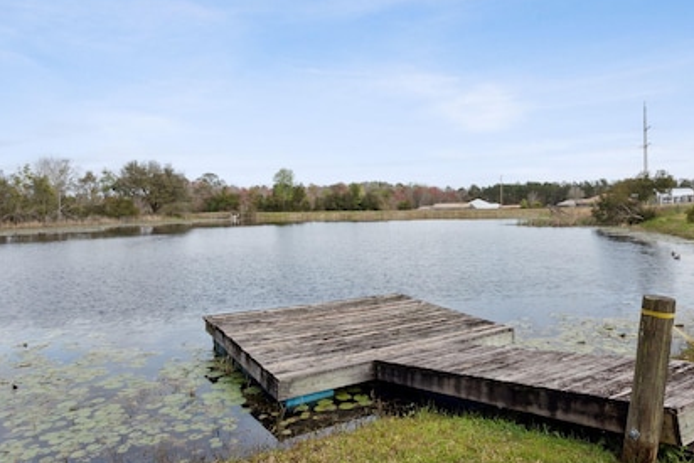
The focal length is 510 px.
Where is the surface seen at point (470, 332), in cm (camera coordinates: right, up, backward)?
(203, -163, -809)

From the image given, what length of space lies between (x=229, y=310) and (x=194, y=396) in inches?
234

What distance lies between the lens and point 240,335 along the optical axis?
8631 mm

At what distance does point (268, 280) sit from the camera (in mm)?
18158

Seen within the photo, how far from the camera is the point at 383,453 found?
14.4ft

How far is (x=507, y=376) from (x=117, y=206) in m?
67.7

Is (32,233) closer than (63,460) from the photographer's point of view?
No

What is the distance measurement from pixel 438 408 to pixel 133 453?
334cm

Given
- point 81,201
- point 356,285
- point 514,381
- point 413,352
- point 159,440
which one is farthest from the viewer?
point 81,201

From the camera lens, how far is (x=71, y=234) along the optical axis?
44.2 meters

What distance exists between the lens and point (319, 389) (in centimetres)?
667

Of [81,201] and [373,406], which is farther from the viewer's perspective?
[81,201]

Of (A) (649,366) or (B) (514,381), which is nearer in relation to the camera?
(A) (649,366)

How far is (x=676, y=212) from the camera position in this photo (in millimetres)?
42355

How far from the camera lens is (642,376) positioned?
11.3 ft

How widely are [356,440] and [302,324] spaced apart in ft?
14.7

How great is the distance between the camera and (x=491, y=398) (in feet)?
17.0

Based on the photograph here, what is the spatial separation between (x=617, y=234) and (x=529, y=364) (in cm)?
3320

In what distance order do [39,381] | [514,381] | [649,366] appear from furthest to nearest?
[39,381] > [514,381] > [649,366]

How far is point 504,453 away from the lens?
400cm

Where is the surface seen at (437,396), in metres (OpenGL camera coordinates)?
(1.13, -2.00, -6.17)

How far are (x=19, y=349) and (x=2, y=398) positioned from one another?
3.13m

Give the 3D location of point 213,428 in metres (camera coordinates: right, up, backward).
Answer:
(-1.52, -2.31, -6.37)
